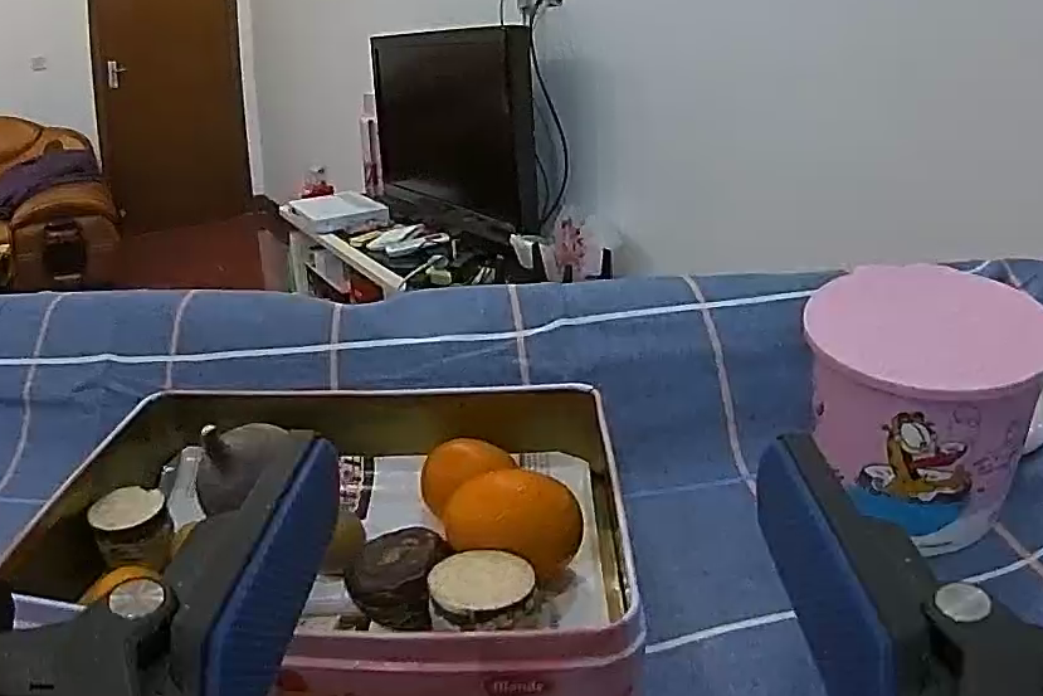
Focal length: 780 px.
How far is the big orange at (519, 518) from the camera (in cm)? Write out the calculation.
Physical size ≈ 4.6 cm
Opposite edges: (451, 496), (582, 539)
Size in the image = sqrt((582 - 451)^2 + (539 - 496)^2) = 138 px
Depth = focal length * physical size / size in the image = 780 * 4.6 / 138 = 26.0 cm
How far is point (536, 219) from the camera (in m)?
1.664
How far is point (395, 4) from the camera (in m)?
2.399
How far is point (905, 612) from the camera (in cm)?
7.3
